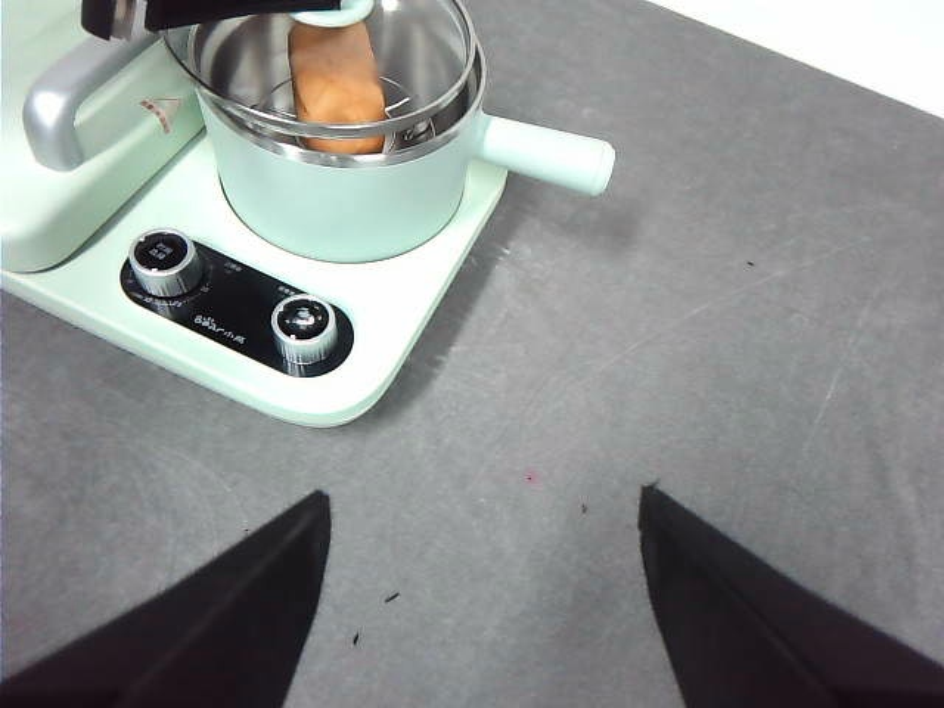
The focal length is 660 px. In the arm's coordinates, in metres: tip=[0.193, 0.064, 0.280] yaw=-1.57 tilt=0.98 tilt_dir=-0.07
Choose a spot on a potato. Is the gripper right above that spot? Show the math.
Potato: at (335, 84)
Going straight down, the gripper lands at: (428, 702)
Error right in the picture ~ -0.070 m
Error up in the picture ~ 0.274 m
Picture right, in the arm's axes = (cos(yaw), sin(yaw)) = (cos(-1.57), sin(-1.57)) = (0.001, -1.000)
Picture up, in the arm's axes = (-sin(yaw), cos(yaw)) = (1.000, 0.001)
Move = error right * picture right + error up * picture up = -0.070 * (0.001, -1.000) + 0.274 * (1.000, 0.001) = (0.274, 0.070) m
Goal = tip + move = (0.193, 0.064) + (0.274, 0.070) = (0.467, 0.134) m
Length of the move = sqrt(0.274**2 + 0.070**2) = 0.283 m
Lined up (within 0.02 m)? 0.283 >= 0.02, so no
